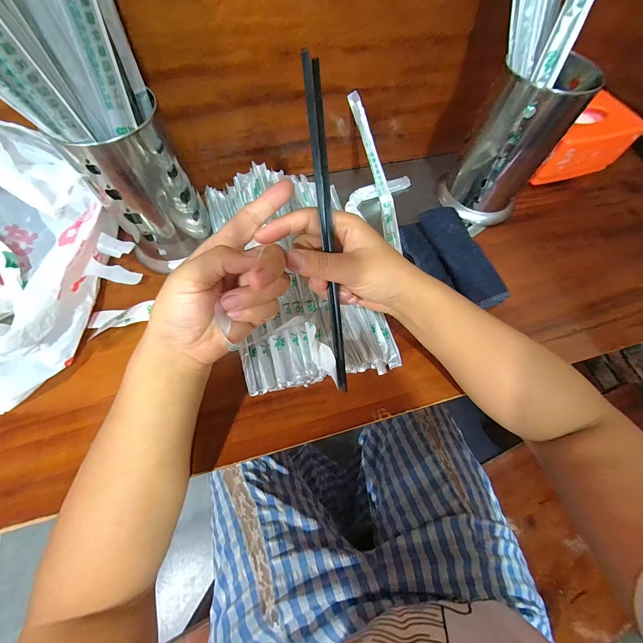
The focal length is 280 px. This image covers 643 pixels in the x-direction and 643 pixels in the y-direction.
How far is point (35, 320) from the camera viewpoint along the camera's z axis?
0.796 ft

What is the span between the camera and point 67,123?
0.689 ft

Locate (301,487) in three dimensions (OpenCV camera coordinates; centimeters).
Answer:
(-3.7, 30.1, 51.1)

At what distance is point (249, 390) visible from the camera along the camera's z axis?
0.975 feet

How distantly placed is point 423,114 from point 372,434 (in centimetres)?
55.1

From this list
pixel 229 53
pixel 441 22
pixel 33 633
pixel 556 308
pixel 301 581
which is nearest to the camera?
pixel 33 633

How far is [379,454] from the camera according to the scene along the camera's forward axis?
53.3 cm

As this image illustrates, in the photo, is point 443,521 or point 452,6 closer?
point 452,6

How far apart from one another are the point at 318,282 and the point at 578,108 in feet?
1.102

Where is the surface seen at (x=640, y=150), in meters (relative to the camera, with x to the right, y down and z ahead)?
(0.606, -0.324, 0.538)

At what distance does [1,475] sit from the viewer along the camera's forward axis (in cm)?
27.3

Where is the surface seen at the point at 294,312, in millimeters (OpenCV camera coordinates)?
(-29, -10, 311)

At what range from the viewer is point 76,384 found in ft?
1.026

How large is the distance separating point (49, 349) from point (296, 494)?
0.413m

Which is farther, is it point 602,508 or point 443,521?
point 443,521

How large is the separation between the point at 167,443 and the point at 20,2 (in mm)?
309

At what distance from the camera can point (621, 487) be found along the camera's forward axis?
0.722ft

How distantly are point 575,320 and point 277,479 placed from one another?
700 millimetres

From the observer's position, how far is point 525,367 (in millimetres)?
272

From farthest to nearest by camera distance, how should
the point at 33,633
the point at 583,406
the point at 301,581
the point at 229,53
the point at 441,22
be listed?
1. the point at 301,581
2. the point at 441,22
3. the point at 229,53
4. the point at 583,406
5. the point at 33,633

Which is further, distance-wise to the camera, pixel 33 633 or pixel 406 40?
pixel 406 40

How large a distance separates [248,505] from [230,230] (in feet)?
1.432

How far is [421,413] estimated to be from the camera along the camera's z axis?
20.90 inches
